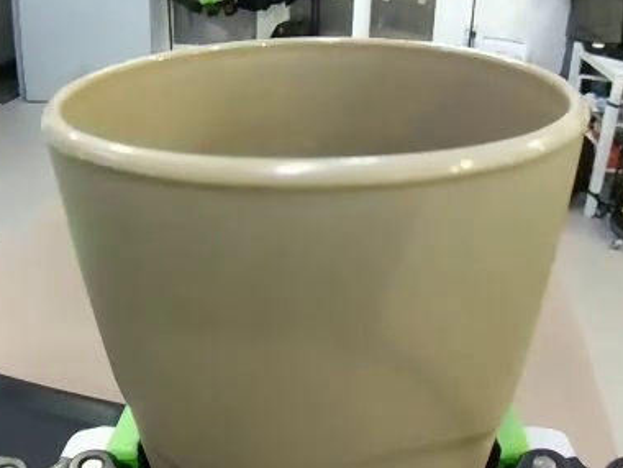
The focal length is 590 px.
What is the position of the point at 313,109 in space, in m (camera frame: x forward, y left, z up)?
(0.124, -0.001, 0.026)

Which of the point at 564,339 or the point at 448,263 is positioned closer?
the point at 448,263

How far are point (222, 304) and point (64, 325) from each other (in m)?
0.45

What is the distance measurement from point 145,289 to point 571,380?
43.9 cm

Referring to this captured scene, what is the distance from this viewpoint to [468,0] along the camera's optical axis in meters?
3.56

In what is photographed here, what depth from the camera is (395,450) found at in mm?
77

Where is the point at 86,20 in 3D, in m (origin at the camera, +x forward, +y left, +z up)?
(3.743, 1.571, 1.474)

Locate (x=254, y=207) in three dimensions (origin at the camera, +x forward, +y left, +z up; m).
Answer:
(0.056, 0.005, 0.002)

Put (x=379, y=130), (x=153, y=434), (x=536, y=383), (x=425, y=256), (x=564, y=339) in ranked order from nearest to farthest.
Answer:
(x=425, y=256), (x=153, y=434), (x=379, y=130), (x=536, y=383), (x=564, y=339)

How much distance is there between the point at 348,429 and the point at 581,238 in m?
2.66

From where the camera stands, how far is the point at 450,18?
3.64 m

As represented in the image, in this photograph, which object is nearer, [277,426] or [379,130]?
[277,426]

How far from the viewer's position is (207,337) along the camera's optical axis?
6.6 centimetres

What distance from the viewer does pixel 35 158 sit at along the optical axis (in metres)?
3.04

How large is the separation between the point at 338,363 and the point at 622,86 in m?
2.76

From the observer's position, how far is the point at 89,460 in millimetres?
96

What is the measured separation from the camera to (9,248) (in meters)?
0.57

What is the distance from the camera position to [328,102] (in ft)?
0.41

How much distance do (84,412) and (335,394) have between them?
14.00 inches

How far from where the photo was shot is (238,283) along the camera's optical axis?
0.06 meters

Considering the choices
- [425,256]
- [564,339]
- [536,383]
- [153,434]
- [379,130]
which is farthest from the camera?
[564,339]

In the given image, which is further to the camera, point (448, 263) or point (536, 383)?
point (536, 383)

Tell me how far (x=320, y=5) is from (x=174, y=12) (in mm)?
1038
